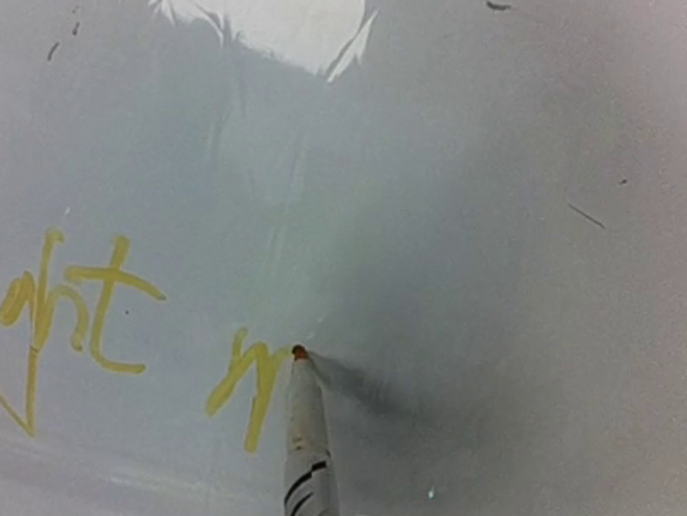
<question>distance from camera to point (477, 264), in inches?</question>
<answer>Roughly 4.9 in.</answer>
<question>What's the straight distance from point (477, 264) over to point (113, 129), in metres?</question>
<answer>Close to 0.084 m.</answer>
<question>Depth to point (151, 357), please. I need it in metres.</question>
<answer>Around 0.145 m.</answer>
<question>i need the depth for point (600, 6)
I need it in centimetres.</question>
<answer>About 9.9 cm.</answer>
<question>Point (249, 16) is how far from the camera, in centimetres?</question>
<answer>Maybe 10.7 cm.</answer>
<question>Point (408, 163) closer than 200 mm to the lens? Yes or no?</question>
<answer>Yes.</answer>
